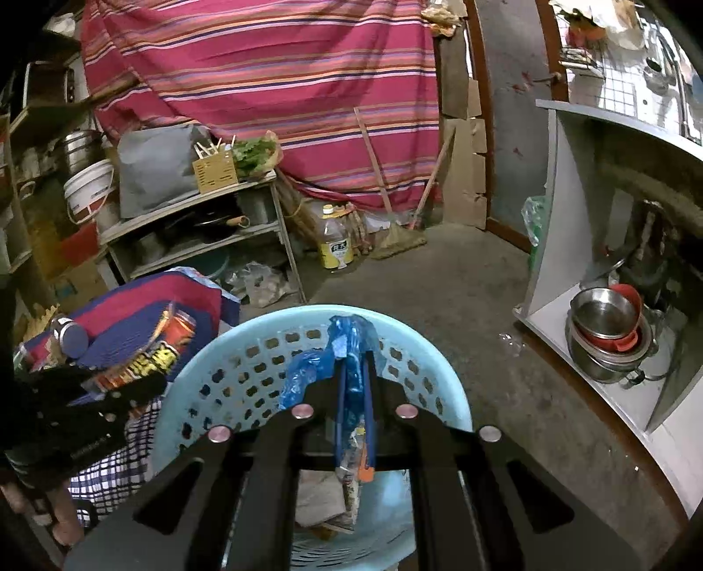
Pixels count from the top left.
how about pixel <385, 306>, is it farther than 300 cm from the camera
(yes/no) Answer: No
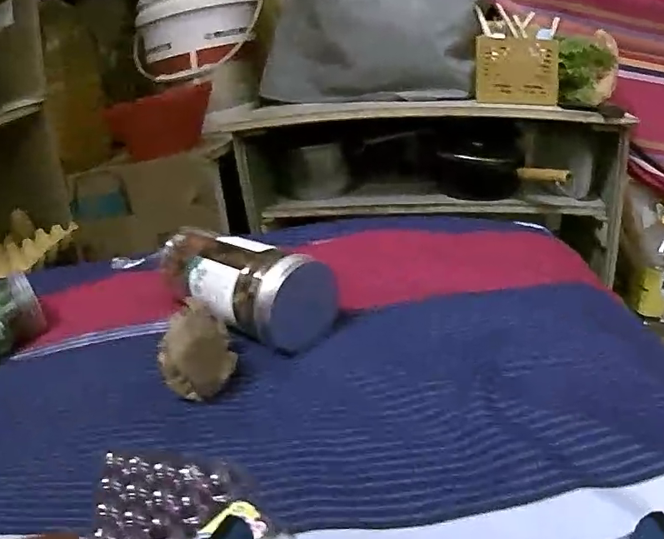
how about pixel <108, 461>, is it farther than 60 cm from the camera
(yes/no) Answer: No
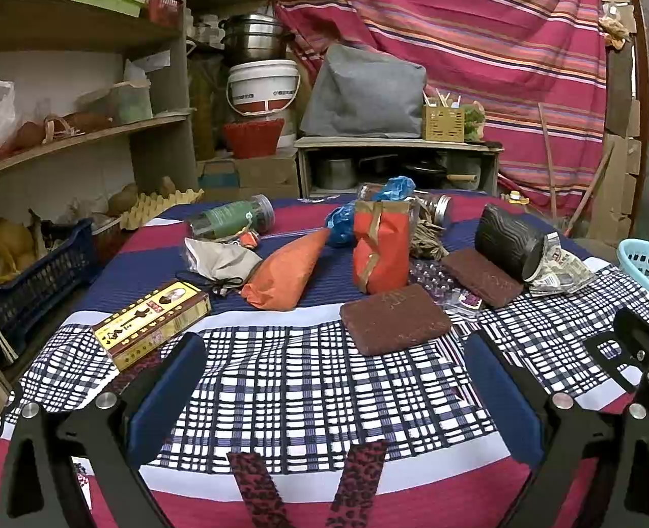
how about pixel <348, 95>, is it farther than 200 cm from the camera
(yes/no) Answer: No
